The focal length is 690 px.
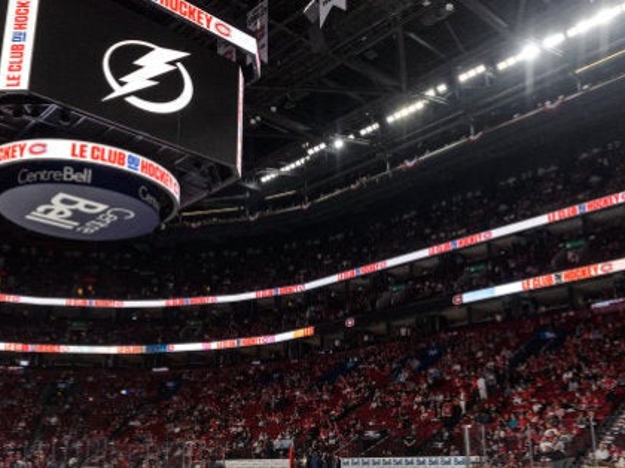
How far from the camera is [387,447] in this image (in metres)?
24.1

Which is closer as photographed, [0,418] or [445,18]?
[445,18]

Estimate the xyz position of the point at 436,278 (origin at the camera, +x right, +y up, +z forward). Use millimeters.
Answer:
(6926, -2488, 38484)

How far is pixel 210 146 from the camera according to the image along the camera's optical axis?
13.4m

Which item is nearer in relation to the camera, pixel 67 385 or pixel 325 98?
pixel 325 98

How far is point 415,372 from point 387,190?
13.1 metres

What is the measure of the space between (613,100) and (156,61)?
25.6 m

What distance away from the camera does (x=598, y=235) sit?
3269 cm

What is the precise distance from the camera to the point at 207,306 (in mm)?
50015

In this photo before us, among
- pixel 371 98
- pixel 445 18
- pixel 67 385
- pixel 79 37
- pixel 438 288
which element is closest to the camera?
pixel 79 37

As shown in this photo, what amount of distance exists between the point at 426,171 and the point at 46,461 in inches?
950

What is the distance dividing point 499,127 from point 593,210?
575 centimetres

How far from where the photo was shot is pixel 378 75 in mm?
25240

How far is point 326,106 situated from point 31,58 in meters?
18.5

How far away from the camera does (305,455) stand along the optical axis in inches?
1025

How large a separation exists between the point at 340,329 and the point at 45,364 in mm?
21623

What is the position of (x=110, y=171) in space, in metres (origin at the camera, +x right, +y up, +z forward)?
(-3.79, 1.18, 12.97)

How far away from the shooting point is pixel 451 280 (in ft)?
123

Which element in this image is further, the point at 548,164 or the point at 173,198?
the point at 548,164

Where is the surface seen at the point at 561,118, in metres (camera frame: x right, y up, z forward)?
(12.08, 5.62, 33.46)

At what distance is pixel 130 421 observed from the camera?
40352 mm

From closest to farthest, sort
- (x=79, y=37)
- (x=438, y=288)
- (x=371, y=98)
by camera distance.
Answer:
1. (x=79, y=37)
2. (x=371, y=98)
3. (x=438, y=288)

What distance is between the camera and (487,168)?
40.5 meters
